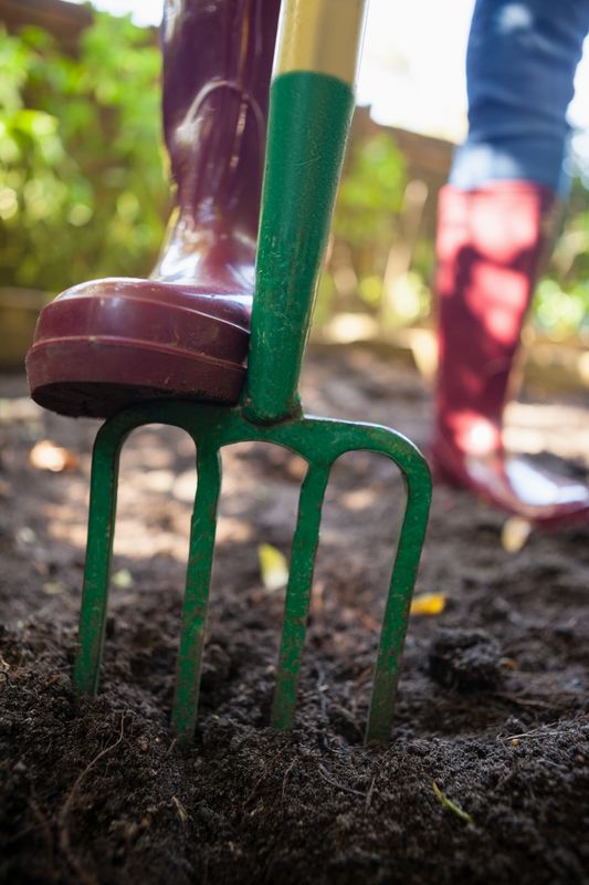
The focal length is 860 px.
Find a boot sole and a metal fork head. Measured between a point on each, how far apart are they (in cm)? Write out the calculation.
Boot sole: pixel (124, 375), depth ≈ 42.3 cm
Metal fork head: pixel (303, 550), depth ≈ 47.3 cm
Gap across the image ≈ 12.7 cm
Depth gap = 47.3 - 42.3 = 5.0 cm
Distance = sqrt(gap across the image^2 + depth gap^2) = sqrt(12.7^2 + 5.0^2) = 13.6 cm
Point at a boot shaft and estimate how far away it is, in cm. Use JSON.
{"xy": [484, 299], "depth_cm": 86.0}
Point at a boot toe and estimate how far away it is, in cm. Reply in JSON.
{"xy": [137, 346], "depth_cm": 42.2}
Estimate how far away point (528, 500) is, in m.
0.830
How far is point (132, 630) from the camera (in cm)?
56.8
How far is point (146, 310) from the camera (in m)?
0.427
